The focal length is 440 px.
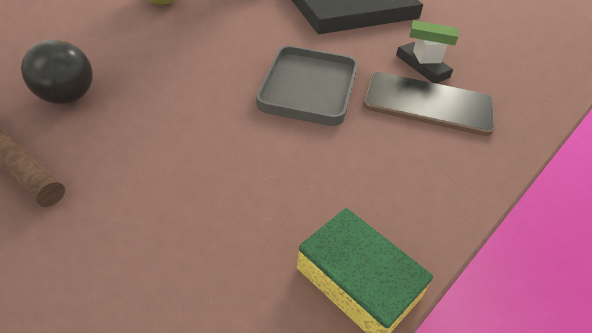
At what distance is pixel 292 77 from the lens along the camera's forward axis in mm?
536

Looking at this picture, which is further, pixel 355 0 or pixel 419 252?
pixel 355 0

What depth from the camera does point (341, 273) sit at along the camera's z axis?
0.323 meters

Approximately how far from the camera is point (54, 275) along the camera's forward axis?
1.132 ft

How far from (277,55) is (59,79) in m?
0.244

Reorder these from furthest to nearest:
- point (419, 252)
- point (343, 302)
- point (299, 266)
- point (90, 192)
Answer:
point (90, 192) → point (419, 252) → point (299, 266) → point (343, 302)

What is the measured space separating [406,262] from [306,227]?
96 millimetres

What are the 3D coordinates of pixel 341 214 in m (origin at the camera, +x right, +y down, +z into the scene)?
(0.037, 0.039, 0.360)

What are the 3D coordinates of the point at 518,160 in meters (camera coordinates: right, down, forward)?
(0.233, -0.006, 0.463)

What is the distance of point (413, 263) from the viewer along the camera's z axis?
0.332m

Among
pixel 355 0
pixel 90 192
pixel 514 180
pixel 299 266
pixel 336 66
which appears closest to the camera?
pixel 299 266

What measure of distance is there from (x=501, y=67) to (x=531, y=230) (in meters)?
0.804

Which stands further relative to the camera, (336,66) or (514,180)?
(336,66)

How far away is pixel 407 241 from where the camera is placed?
15.19 inches

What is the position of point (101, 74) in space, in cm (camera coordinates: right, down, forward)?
(-23.1, -10.8, 52.3)

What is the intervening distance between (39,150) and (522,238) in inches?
46.41

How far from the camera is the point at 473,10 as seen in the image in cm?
69.0

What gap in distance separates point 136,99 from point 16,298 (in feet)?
0.794

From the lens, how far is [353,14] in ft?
2.007

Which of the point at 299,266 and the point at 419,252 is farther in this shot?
the point at 419,252

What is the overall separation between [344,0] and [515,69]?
0.252 m

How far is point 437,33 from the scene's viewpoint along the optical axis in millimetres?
528

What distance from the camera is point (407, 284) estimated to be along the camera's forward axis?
1.049 ft
